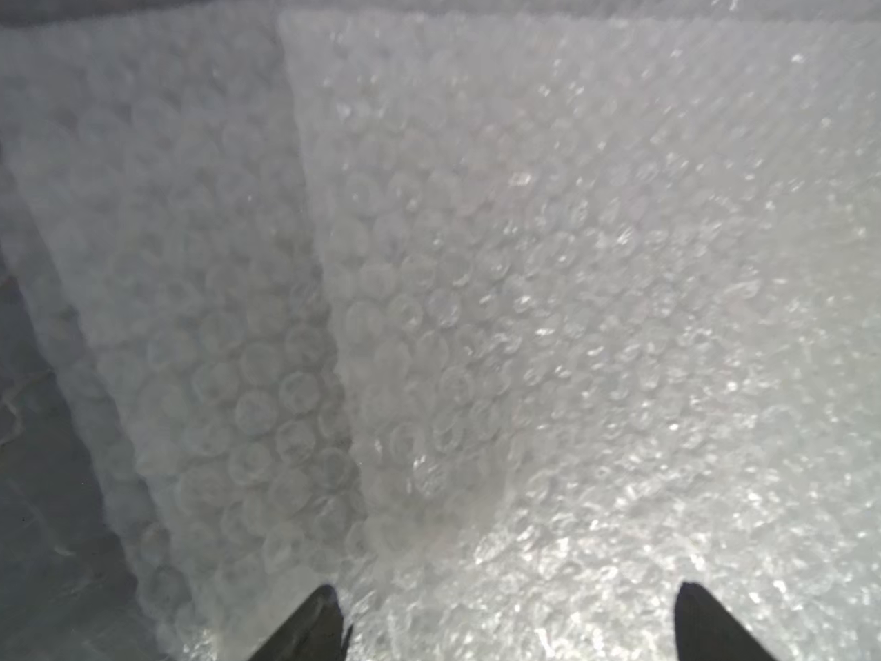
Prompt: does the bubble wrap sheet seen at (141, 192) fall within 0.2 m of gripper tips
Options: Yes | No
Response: Yes

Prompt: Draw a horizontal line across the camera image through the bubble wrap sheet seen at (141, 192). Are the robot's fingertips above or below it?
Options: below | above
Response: below

